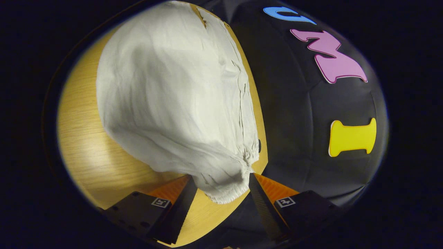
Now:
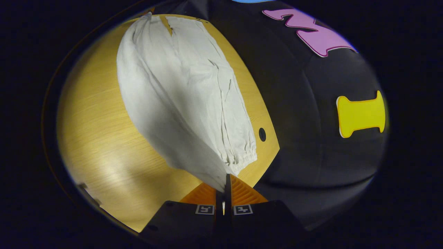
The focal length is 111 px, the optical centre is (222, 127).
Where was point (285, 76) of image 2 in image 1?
[288, 97]
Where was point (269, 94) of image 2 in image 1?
[270, 109]
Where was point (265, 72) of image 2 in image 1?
[273, 89]
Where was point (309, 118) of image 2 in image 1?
[301, 135]
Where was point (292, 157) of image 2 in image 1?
[279, 170]
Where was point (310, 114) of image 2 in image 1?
[303, 132]
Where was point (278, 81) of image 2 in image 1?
[282, 99]
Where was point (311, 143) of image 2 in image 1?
[299, 157]
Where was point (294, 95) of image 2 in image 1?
[292, 114]
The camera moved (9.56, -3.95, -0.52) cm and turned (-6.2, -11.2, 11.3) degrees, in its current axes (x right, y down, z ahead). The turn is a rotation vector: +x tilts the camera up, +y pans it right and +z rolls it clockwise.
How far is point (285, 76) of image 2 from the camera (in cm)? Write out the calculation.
Match in image 1: (288, 97)
Lens distortion: too large to triangulate
Depth ~ 36.2 cm
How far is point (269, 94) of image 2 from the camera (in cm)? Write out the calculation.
Match in image 1: (270, 109)
Lens distortion: too large to triangulate
Depth ~ 44.6 cm
